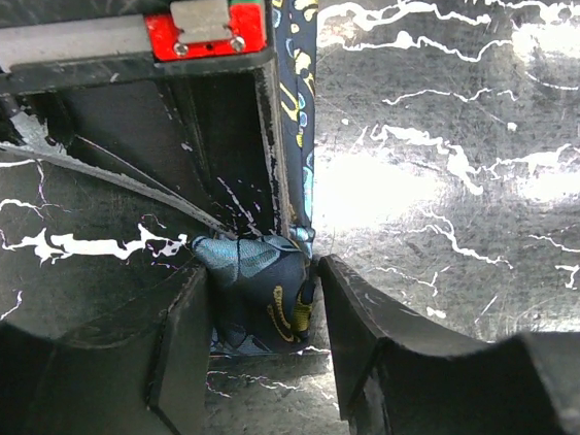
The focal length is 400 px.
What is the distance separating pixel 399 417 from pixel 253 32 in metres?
0.067

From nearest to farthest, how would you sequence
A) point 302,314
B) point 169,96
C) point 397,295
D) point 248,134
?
point 169,96
point 248,134
point 302,314
point 397,295

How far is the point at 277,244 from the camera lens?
134 millimetres

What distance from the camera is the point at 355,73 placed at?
0.164m

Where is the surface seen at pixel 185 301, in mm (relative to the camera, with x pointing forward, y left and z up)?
(95, 25, -20)

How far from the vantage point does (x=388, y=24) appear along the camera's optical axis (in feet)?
0.544

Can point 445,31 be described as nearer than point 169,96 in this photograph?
No

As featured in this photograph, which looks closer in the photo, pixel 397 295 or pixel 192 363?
pixel 192 363

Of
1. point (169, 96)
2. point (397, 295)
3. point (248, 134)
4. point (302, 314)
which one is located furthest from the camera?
point (397, 295)

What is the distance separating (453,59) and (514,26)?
0.033 metres

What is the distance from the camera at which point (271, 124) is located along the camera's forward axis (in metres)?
0.092

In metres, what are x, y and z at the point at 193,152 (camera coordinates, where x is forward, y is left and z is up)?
(0.105, 0.026, 0.017)

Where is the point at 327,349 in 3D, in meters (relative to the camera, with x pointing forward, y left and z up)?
(0.162, -0.015, -0.053)

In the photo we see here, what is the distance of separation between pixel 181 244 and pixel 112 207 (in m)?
0.029

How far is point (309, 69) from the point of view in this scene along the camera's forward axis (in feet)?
0.519

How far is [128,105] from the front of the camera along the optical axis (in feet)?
0.326

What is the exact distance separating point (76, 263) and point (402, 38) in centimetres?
15.8

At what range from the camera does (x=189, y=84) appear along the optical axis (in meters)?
0.092

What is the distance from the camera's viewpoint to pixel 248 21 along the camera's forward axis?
2.65 inches

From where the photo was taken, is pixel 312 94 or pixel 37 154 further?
pixel 312 94

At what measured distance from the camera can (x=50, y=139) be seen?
0.320 feet

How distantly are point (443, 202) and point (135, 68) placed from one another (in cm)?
13.6

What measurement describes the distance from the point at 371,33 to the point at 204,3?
12.1 cm
